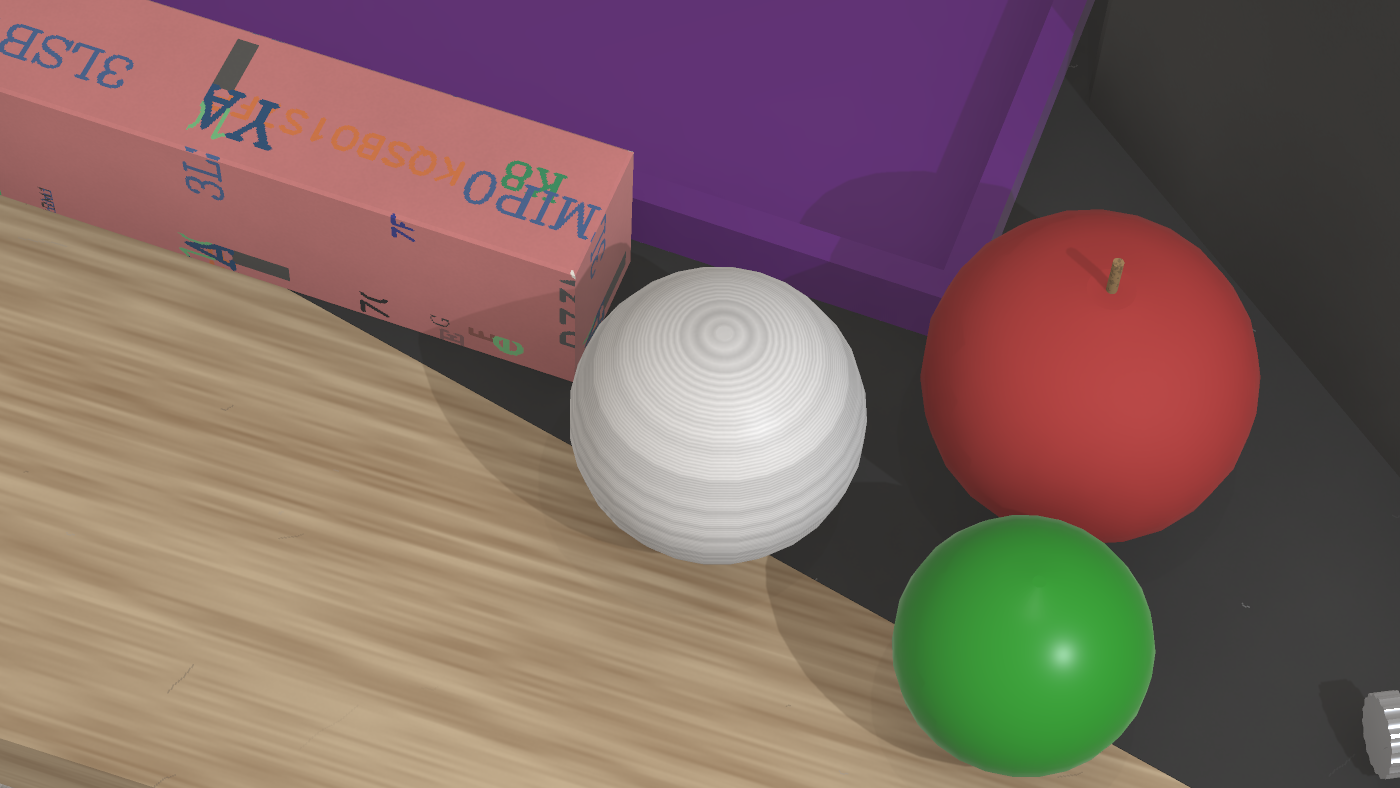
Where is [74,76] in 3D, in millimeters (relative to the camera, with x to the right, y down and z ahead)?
(-146, -74, 747)

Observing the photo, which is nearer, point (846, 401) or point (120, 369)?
point (846, 401)

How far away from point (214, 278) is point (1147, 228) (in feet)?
0.74

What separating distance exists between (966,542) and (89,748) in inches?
7.80

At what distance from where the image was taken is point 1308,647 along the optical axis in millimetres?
729

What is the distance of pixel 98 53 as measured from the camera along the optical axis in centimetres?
75.0

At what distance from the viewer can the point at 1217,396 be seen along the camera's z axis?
696 millimetres

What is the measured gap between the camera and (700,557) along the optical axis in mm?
706

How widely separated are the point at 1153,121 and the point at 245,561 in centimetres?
24.5

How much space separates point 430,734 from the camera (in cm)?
70.9

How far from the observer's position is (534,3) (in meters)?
0.82

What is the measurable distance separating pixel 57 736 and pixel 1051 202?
0.28 m

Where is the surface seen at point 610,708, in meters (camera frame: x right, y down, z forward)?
(-0.020, 0.070, 0.714)

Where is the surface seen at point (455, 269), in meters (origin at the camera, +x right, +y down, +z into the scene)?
(-0.056, -0.029, 0.737)

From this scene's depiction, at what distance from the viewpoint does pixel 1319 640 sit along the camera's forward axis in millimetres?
730

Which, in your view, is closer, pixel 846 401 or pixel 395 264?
pixel 846 401

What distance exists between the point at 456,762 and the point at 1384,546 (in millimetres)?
221

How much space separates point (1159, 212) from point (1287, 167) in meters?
0.06

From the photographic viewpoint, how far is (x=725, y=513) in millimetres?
691

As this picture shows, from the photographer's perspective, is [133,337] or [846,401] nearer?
[846,401]

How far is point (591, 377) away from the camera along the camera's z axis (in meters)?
0.70
